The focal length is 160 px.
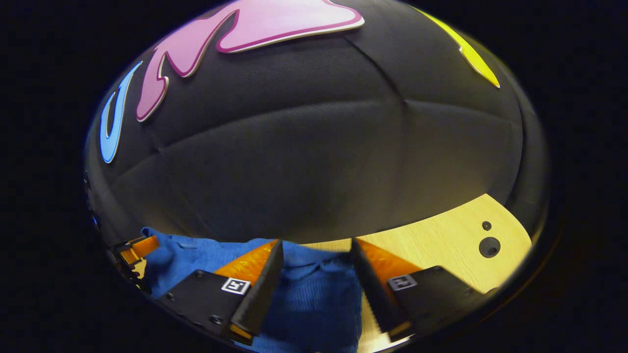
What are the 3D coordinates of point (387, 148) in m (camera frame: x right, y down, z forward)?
(0.076, -0.038, 0.148)

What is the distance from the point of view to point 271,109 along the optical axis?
0.122 m

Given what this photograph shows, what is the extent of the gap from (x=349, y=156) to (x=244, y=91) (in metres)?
0.124

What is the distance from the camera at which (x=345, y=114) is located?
12.7 centimetres

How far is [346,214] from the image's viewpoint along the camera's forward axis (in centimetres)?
20.9

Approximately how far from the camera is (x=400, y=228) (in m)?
0.233

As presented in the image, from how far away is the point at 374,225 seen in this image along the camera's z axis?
22.9 centimetres

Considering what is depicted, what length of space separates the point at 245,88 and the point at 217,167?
10.4 centimetres

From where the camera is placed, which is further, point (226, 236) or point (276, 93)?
point (226, 236)

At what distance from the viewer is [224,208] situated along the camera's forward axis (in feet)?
0.648

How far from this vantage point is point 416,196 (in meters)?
0.196

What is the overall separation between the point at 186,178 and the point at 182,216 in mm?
124

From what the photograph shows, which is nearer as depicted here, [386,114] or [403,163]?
[386,114]

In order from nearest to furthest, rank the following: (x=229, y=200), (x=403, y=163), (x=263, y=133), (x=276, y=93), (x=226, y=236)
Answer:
(x=276, y=93) < (x=263, y=133) < (x=403, y=163) < (x=229, y=200) < (x=226, y=236)

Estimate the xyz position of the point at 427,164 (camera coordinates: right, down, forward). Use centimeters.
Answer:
(14.3, -2.3, 16.1)

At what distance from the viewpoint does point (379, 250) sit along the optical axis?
106 millimetres

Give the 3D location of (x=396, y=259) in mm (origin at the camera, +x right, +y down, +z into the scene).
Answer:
(58, 64, 88)

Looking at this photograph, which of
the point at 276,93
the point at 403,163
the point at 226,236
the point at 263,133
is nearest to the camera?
the point at 276,93

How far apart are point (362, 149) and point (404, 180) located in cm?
7.8

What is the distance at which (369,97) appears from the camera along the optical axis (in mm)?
116

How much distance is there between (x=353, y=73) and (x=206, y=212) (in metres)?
0.281
